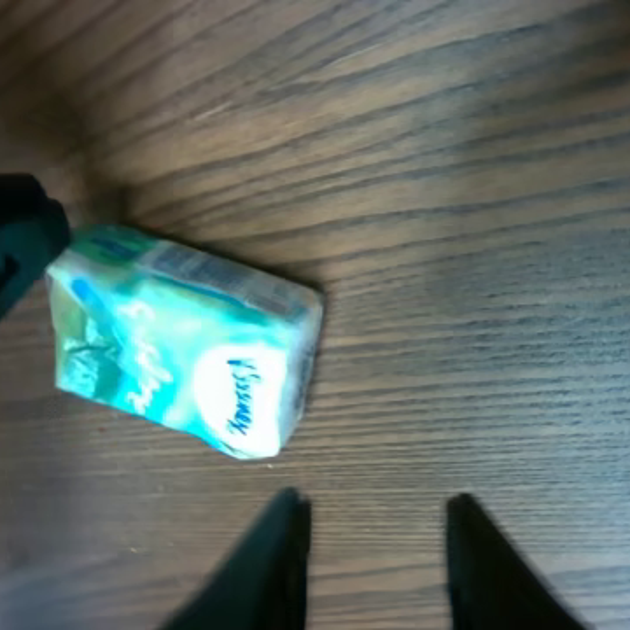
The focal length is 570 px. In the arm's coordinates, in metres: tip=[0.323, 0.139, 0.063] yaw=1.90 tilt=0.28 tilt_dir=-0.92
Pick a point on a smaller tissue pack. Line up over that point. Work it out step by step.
Smaller tissue pack: at (184, 329)
Where the gripper would land: (462, 315)
Error right in the image ≈ -0.067 m
Error up in the image ≈ 0.001 m
Image right, in the arm's axes = (cos(yaw), sin(yaw)) = (cos(1.90), sin(1.90)) = (-0.323, 0.946)
Image up, in the arm's axes = (-sin(yaw), cos(yaw)) = (-0.946, -0.323)
Move = error right · image right + error up · image up = -0.067 · (-0.323, 0.946) + 0.001 · (-0.946, -0.323) = (0.021, -0.064) m
New position = tip + move = (0.323, 0.139) + (0.021, -0.064) = (0.344, 0.075) m
Distance to move = √(0.021² + (-0.064)²) = 0.067 m
Already lined up (within 0.02 m)? 0.067 ≥ 0.02, so no
